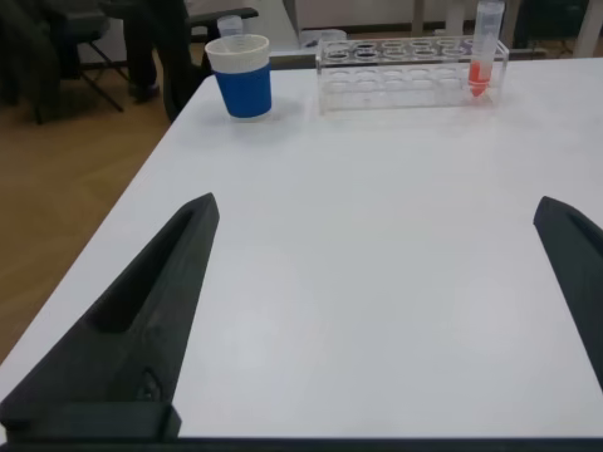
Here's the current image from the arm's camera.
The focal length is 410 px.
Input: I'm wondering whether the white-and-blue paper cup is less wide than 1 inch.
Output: No.
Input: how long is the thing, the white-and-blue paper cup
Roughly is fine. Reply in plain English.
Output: I'd say 4 inches.
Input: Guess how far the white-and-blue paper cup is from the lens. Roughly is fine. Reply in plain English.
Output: I'd estimate 18 inches.
